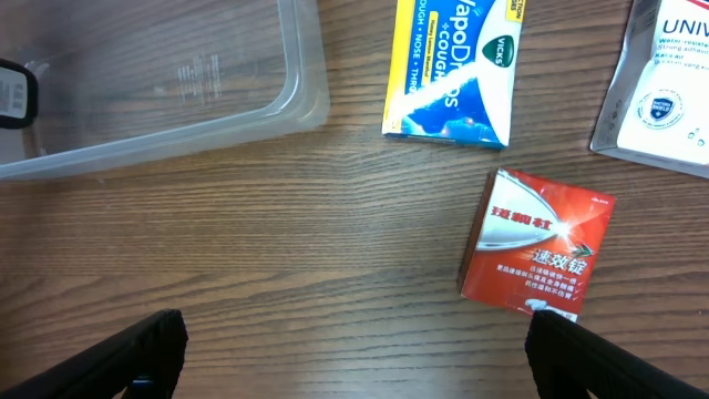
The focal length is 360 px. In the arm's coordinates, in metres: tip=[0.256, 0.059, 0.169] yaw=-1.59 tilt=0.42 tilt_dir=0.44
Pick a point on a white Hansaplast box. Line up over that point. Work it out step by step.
White Hansaplast box: at (654, 121)
Going straight down, the gripper lands at: (399, 232)
Offset right in the picture ~ 0.144 m
Offset up in the picture ~ 0.073 m
Picture right, in the arm's axes = (cos(yaw), sin(yaw)) = (cos(-1.59), sin(-1.59)) = (-0.019, -1.000)
Picture up, in the arm's axes = (-sin(yaw), cos(yaw)) = (1.000, -0.019)
Move = offset right * picture right + offset up * picture up = 0.144 * (-0.019, -1.000) + 0.073 * (1.000, -0.019) = (0.070, -0.145) m
Goal = tip + move = (0.256, 0.059) + (0.070, -0.145) = (0.326, -0.086) m
Distance to move = sqrt(0.070**2 + (-0.145)**2) = 0.161 m
Lined up before moving (within 0.02 m)? 0.161 >= 0.02, so no
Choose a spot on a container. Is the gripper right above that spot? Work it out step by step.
Container: at (175, 78)
Going straight down, the gripper lands at: (399, 232)
Offset right in the picture ~ -0.192 m
Offset up in the picture ~ 0.126 m
Picture right, in the arm's axes = (cos(yaw), sin(yaw)) = (cos(-1.59), sin(-1.59)) = (-0.019, -1.000)
Picture up, in the arm's axes = (-sin(yaw), cos(yaw)) = (1.000, -0.019)
Move = offset right * picture right + offset up * picture up = -0.192 * (-0.019, -1.000) + 0.126 * (1.000, -0.019) = (0.130, 0.190) m
Goal = tip + move = (0.256, 0.059) + (0.130, 0.190) = (0.386, 0.249) m
Distance to move = sqrt(0.130**2 + 0.190**2) = 0.230 m
Lined up (within 0.02 m)? 0.230 >= 0.02, so no
